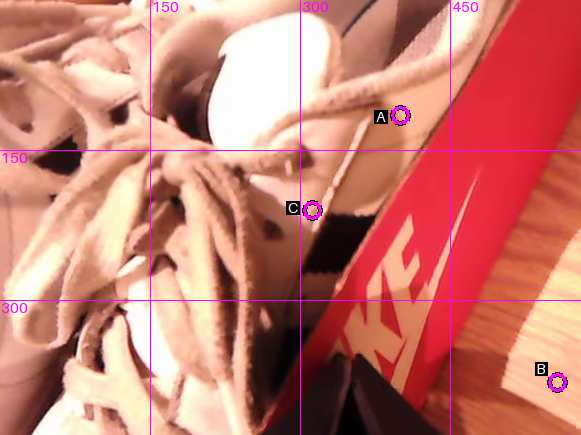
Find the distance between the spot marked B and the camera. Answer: around 6.8 inches
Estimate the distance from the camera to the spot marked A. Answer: around 4.7 inches
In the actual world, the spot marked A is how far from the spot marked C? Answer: around 1.1 inches
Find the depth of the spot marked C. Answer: around 4.6 inches
